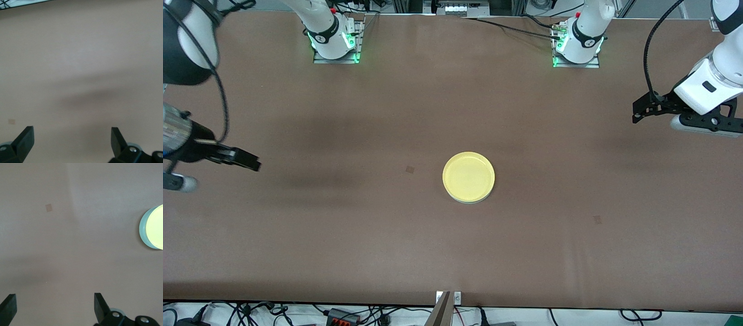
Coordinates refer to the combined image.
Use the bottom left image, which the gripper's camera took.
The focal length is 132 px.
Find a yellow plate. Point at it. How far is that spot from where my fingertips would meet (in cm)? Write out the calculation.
Where the fingertips would meet: at (55, 295), depth ≈ 16.4 cm
Yellow plate: at (161, 226), depth ≈ 53.7 cm
Ahead = object depth - fingertip depth = 53.7 - 16.4 = 37.3 cm
Right of the fingertips ≈ 41.0 cm
Down from the fingertips ≈ -14.0 cm
Total distance = sqrt(ahead^2 + right^2 + down^2) = sqrt(37.3^2 + 41.0^2 + (-14.0)^2) = 57.2 cm
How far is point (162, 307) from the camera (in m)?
0.597
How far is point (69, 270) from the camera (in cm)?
57.1
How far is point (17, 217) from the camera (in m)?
0.540
